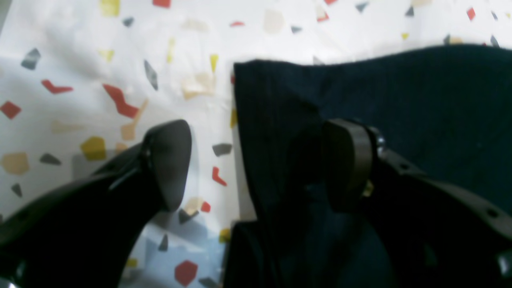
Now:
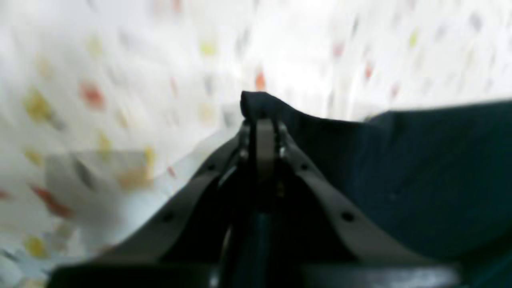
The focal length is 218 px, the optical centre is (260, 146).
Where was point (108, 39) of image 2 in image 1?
out of view
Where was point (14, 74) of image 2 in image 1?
out of view
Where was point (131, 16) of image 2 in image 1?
out of view
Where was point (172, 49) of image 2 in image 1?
out of view
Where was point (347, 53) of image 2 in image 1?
out of view
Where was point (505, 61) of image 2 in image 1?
out of view
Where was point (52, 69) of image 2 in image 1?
out of view
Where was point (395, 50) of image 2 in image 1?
out of view
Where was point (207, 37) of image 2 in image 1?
out of view
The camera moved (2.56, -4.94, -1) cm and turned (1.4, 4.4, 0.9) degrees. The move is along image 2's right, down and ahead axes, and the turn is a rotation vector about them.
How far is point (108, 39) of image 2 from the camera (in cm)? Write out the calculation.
Match in image 1: out of view, so can't triangulate
Estimated depth: about 12.0 cm
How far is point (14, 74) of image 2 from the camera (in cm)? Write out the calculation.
Match in image 1: out of view, so can't triangulate
Estimated depth: about 11.1 cm
